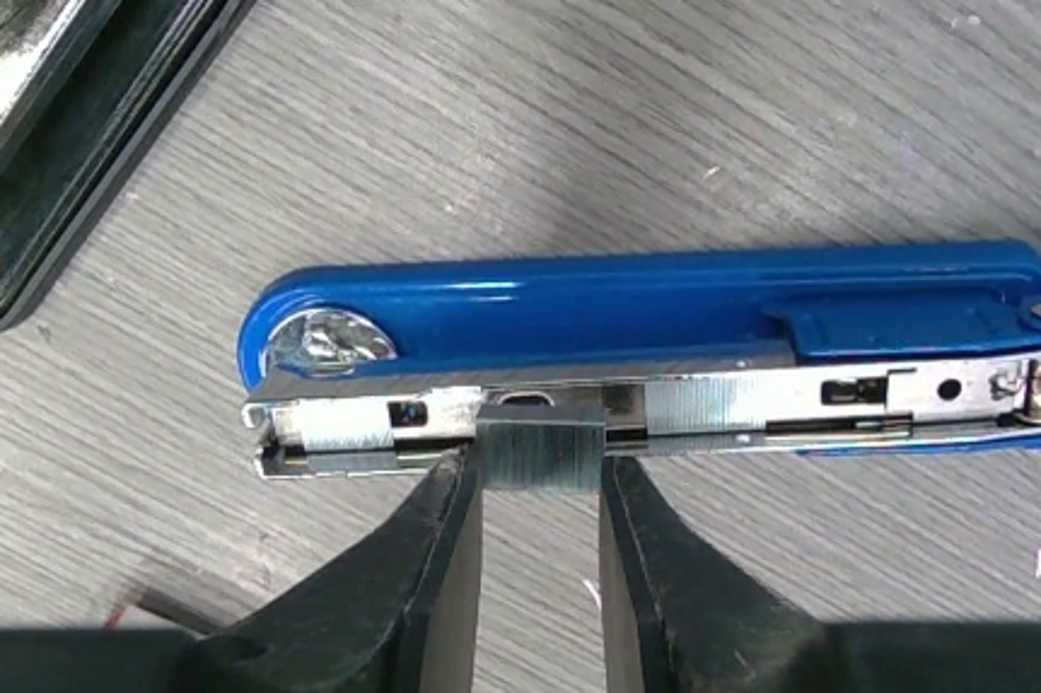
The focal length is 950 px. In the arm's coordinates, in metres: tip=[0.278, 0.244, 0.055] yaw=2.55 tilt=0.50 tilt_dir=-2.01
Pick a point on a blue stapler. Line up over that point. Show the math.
Blue stapler: pixel (559, 363)
Going straight down, the gripper lands at: (543, 462)
Offset right in the picture ~ 0.000 m
Offset up in the picture ~ 0.009 m
Picture right, in the arm's axes = (cos(yaw), sin(yaw)) = (cos(2.55), sin(2.55)) = (-0.830, 0.558)
Picture up, in the arm's axes = (-sin(yaw), cos(yaw)) = (-0.558, -0.830)
Move = offset right * picture right + offset up * picture up = 0.000 * (-0.830, 0.558) + 0.009 * (-0.558, -0.830) = (-0.005, -0.007) m
Goal = tip + move = (0.278, 0.244) + (-0.005, -0.007) = (0.273, 0.237) m
Length of the move = sqrt((-0.005)**2 + (-0.007)**2) = 0.009 m
Lined up already (within 0.02 m)? 0.009 < 0.02, so yes
